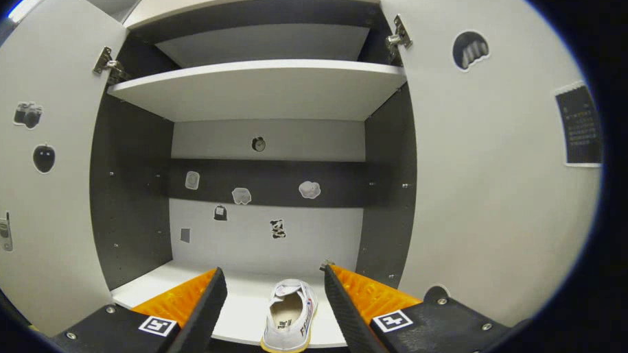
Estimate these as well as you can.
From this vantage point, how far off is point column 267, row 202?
Along the camera's viewing axis, point column 267, row 202 is 503 mm out.
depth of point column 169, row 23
Point column 169, row 23 has a depth from the camera of 253 mm.
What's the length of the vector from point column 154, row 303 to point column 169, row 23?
The distance separating point column 154, row 303 and point column 169, row 23 is roughly 490 mm.
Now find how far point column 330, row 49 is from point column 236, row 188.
The real-world distance between point column 236, row 188 and point column 330, row 49 is approximately 442 mm.
